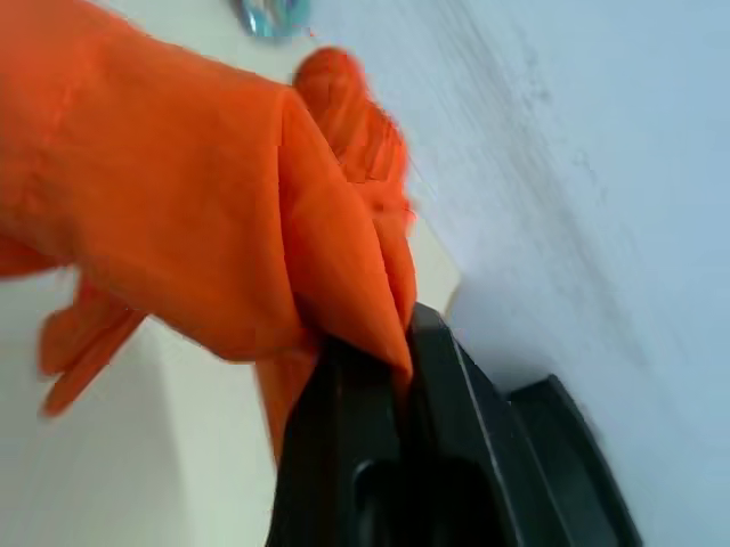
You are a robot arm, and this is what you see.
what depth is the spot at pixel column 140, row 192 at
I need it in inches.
About 2.8 inches from the camera.
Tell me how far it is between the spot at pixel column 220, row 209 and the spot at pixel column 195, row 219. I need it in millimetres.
They're about 5 millimetres apart.
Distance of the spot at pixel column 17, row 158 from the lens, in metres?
The camera is 0.073 metres from the spot at pixel column 17, row 158.
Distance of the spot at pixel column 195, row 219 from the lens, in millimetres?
Depth: 70 millimetres.
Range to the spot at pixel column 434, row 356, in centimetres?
Around 6.7 centimetres.
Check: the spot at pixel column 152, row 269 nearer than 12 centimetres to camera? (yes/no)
Yes
